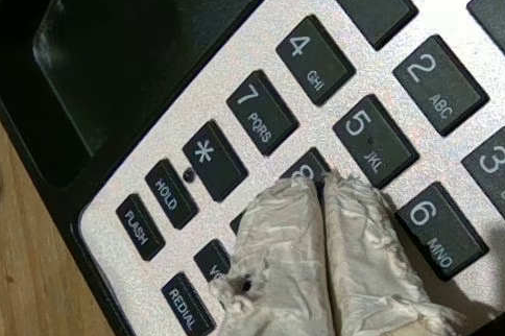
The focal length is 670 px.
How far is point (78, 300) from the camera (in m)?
0.208
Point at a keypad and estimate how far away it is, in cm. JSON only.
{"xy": [414, 81], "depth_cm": 11.6}
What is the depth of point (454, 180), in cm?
11.5
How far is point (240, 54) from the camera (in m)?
0.137
